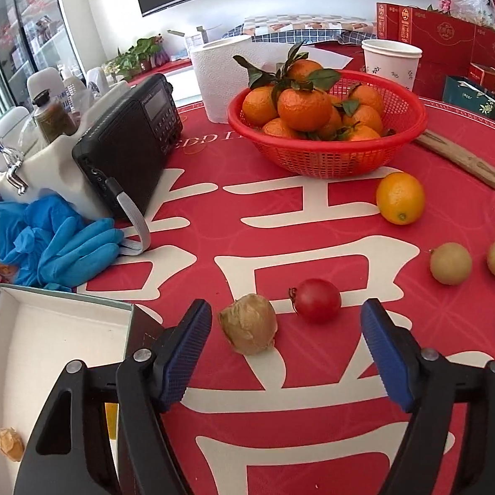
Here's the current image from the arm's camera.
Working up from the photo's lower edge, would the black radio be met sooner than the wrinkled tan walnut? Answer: no
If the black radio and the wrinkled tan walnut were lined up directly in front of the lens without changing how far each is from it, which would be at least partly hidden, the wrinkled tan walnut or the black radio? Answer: the black radio
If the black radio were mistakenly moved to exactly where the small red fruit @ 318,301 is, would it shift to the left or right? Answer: right
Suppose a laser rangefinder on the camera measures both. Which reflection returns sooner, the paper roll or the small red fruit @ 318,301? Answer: the small red fruit
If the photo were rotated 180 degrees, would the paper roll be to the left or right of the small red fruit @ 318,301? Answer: right
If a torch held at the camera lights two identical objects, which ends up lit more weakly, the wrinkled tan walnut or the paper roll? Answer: the paper roll
